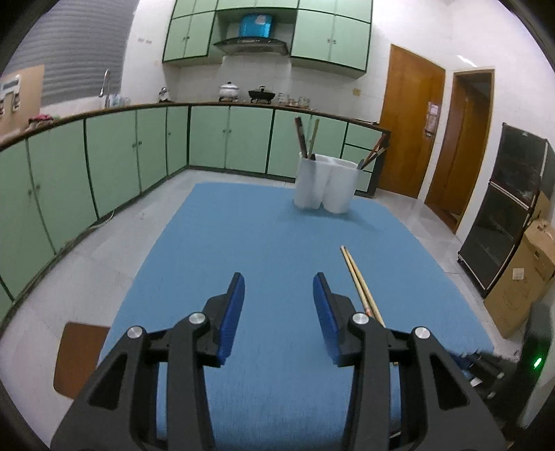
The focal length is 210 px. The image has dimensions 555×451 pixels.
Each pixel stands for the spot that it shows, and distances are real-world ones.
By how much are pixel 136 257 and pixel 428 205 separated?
3.331 metres

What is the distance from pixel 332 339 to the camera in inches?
3.00

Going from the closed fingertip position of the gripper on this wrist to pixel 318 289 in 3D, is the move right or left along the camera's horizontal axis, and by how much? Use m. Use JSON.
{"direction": "right", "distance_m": 0.021}

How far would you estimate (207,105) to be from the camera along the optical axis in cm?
192.1

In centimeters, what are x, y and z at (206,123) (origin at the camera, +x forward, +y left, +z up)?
(202.4, 78.8, 112.2)

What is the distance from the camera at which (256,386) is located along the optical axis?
164 mm

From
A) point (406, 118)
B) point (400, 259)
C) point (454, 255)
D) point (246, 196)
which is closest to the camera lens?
point (400, 259)

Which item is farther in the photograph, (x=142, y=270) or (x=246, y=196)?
(x=246, y=196)

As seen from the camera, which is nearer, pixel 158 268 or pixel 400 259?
pixel 158 268

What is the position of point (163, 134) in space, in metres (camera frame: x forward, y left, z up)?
(1.635, 1.074, 0.858)

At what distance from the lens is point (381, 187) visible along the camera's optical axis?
8.808ft

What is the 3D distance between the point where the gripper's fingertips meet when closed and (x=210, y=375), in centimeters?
13.5

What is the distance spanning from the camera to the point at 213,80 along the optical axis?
221.2cm

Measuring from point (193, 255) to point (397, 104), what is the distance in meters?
2.910

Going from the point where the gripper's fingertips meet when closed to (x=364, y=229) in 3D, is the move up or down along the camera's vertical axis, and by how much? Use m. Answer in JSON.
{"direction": "up", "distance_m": 0.030}

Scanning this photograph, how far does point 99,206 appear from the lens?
3.487 ft

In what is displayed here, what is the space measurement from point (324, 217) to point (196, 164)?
2.196 m

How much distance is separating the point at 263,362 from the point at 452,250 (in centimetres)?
209.6

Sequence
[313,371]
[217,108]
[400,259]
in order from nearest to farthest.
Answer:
[313,371], [400,259], [217,108]

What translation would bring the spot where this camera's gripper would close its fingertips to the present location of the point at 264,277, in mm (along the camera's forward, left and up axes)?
(173, 20, -37)

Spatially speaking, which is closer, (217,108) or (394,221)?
(394,221)

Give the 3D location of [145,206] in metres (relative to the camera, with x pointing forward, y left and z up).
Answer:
(1.432, 1.045, 0.164)

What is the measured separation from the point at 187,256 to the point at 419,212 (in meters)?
2.607

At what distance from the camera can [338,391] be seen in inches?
6.45

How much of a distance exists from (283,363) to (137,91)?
2.618m

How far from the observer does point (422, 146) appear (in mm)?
2294

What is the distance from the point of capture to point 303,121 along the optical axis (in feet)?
6.301
